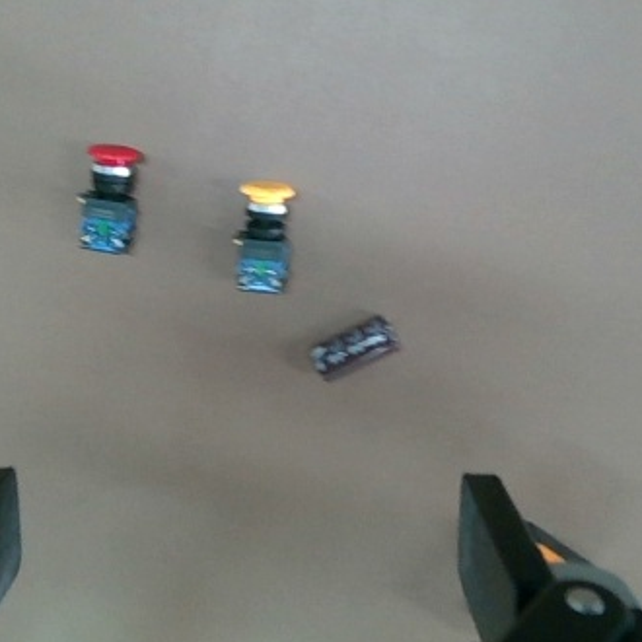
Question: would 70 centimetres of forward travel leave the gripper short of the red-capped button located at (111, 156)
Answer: no

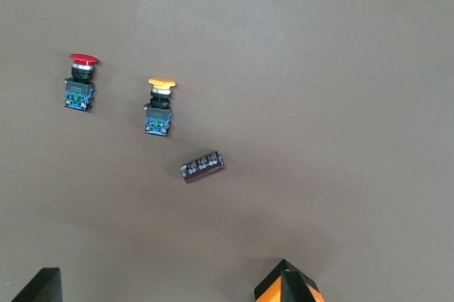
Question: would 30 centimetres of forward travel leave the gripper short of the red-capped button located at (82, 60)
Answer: yes

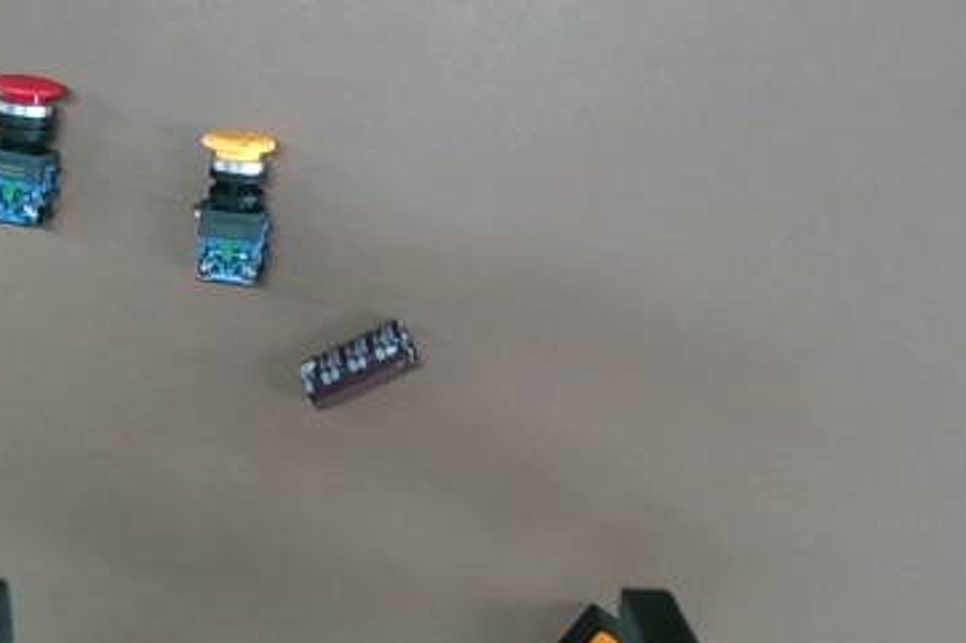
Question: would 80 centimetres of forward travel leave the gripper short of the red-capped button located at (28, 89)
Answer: no

